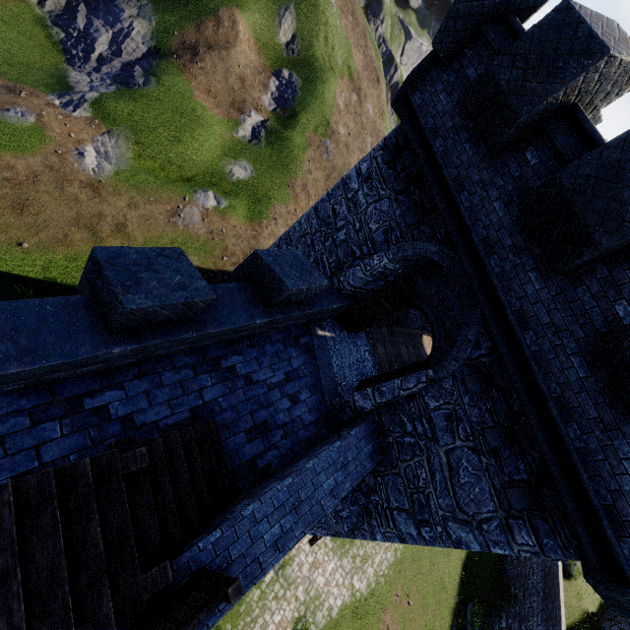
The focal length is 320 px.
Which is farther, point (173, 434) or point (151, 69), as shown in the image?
point (151, 69)

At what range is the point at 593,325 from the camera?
4.68 meters

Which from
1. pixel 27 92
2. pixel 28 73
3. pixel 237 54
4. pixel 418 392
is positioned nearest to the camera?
pixel 418 392

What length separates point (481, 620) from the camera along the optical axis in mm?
22297

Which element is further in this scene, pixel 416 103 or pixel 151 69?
pixel 151 69

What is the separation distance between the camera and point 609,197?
169 inches

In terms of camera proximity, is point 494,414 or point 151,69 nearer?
point 494,414

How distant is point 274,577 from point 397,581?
30.5 feet

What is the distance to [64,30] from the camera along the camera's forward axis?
79.0ft

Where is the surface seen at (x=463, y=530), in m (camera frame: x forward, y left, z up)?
(6.14, -2.89, -4.19)

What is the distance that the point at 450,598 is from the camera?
859 inches

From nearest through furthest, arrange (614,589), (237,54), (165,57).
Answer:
(614,589) < (165,57) < (237,54)

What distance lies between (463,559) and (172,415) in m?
28.8

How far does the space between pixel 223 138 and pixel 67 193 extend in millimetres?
13517

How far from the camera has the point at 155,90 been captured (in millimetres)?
23500

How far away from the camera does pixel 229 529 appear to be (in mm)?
4789

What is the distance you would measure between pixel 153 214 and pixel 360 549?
23821 mm

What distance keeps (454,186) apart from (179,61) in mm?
30188

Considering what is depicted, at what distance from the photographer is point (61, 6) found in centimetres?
2472

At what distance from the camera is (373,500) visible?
7.67m

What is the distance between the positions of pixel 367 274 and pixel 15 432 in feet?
24.2

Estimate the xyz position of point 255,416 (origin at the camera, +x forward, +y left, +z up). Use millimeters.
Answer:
(6938, 1312, -2244)

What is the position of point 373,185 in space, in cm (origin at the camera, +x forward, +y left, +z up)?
(864, -161, 355)
